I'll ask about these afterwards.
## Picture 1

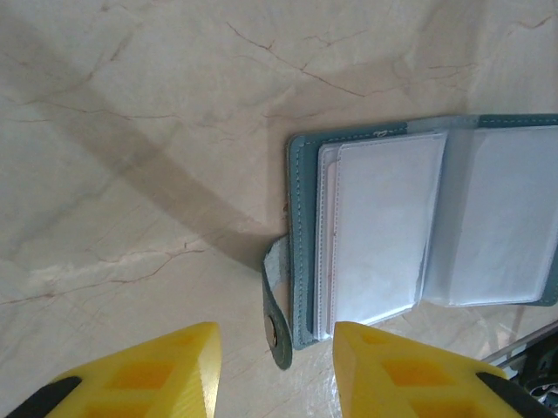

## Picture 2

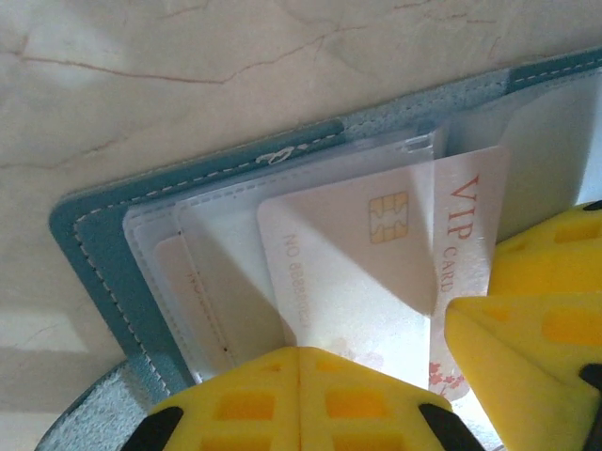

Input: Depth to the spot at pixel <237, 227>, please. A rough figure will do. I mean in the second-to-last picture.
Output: Roughly 0.13 meters
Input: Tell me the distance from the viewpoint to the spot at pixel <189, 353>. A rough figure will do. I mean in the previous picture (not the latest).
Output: Roughly 0.07 meters
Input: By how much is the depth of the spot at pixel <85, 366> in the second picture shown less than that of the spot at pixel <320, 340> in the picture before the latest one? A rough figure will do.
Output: 0.08 meters
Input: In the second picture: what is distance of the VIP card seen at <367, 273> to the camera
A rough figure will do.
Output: Roughly 0.08 meters
